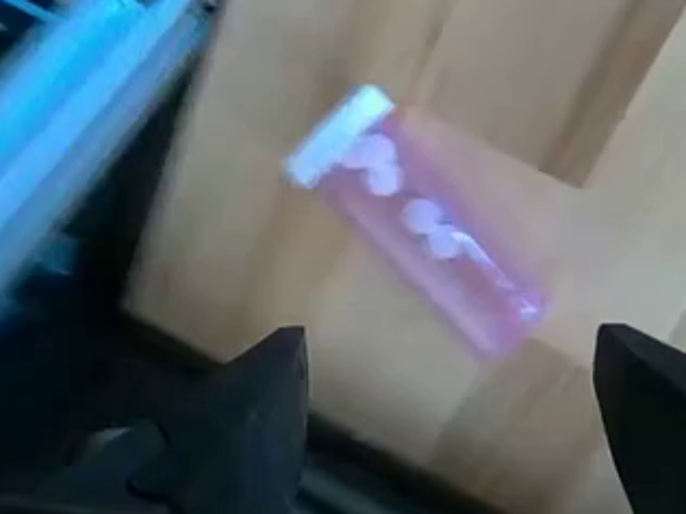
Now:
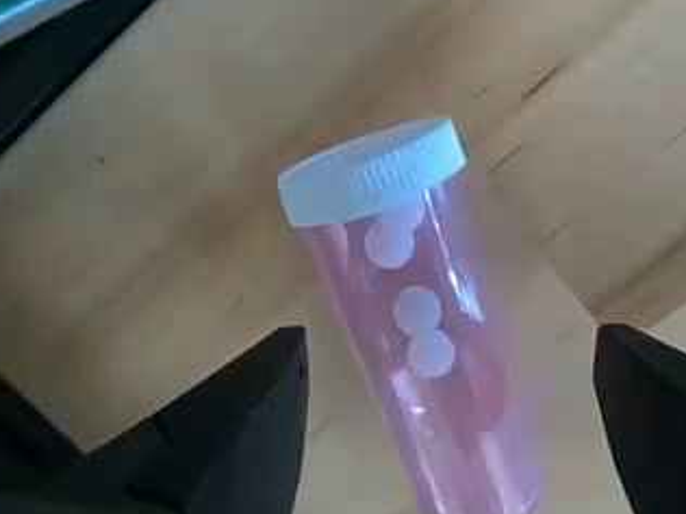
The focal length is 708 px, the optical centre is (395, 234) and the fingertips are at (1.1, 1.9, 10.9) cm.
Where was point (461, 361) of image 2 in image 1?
[462, 240]
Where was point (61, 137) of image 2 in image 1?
[189, 193]
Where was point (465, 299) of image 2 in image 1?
[449, 196]
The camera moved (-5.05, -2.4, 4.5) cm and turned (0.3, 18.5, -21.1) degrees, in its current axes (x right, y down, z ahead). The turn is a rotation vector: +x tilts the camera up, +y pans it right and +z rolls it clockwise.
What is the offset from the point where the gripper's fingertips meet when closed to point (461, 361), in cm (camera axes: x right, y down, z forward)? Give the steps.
In image 1: (462, 240)
Lens distortion: small
With the camera's turn undone = (462, 240) rotated by (-0.3, -18.5, 21.1) degrees = (228, 225)
Shift in x = 228 − 461 = -233 px
Pixels from centre = 228 − 395 = -167 px
Depth = (focal length × move right − pixels from centre × move ahead) ÷ shift = (708 × (-5.05) − (-167) × 4.5) ÷ (-233) = (-3575.4 − (-751.5)) ÷ (-233) = -2823.9 ÷ (-233) = 12.1 cm
Right of the camera = (x − centre x) × depth ÷ focal length = (461 − 395) × 12.1 ÷ 708 = 1.1 cm
Down from the camera = (y − centre y) × depth ÷ focal length = (361 − 234) × 12.1 ÷ 708 = 2.2 cm
From the fingertips = (right, down, depth) − fingertips = (1.1, 2.2, 12.1) − (1.1, 1.9, 10.9) = (0.0, 0.3, 1.2) cm
Between the fingers? maybe
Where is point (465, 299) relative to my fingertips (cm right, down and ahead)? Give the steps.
In image 1: (449, 196)
Lens distortion: small
With the camera's turn undone = (449, 196) rotated by (-0.3, -18.5, 21.1) degrees = (232, 179)
Shift in x = 232 − 465 = -233 px
Pixels from centre = 232 − 395 = -163 px
Depth = (focal length × move right − pixels from centre × move ahead) ÷ shift = (708 × (-5.05) − (-163) × 4.5) ÷ (-233) = (-3575.4 − (-733.5)) ÷ (-233) = -2841.9 ÷ (-233) = 12.2 cm
Right of the camera = (x − centre x) × depth ÷ focal length = (465 − 395) × 12.2 ÷ 708 = 1.2 cm
Down from the camera = (y − centre y) × depth ÷ focal length = (299 − 234) × 12.2 ÷ 708 = 1.1 cm
From the fingertips = (right, down, depth) − fingertips = (1.2, 1.1, 12.2) − (1.1, 1.9, 10.9) = (0.1, -0.8, 1.3) cm
Between the fingers? maybe
